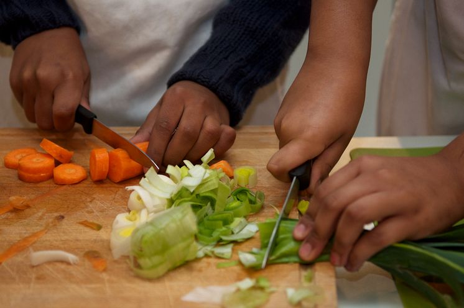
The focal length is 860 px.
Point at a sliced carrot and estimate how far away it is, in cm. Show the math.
Position in the image: (35, 167)
Edges: (17, 172), (54, 163)
Apparent size = √((54 - 17)² + (172 - 163)²) = 38 px
Physical size ≈ 3.3 cm
Depth = focal length · physical size / apparent size = 860 · 3.3 / 38 = 74.7 cm
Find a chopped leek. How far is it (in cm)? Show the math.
Position in the image: (164, 242)
Edges: (134, 271), (193, 213)
Apparent size = √((193 - 134)² + (271 - 213)²) = 83 px
Physical size ≈ 6.1 cm
Depth = focal length · physical size / apparent size = 860 · 6.1 / 83 = 63.2 cm
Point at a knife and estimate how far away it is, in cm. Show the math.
Position in the image: (290, 200)
Edges: (261, 267), (310, 159)
Apparent size = √((310 - 261)² + (267 - 159)²) = 119 px
Physical size ≈ 9.4 cm
Depth = focal length · physical size / apparent size = 860 · 9.4 / 119 = 67.9 cm
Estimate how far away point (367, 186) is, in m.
0.61
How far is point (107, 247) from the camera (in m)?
0.66
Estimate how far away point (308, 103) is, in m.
0.71
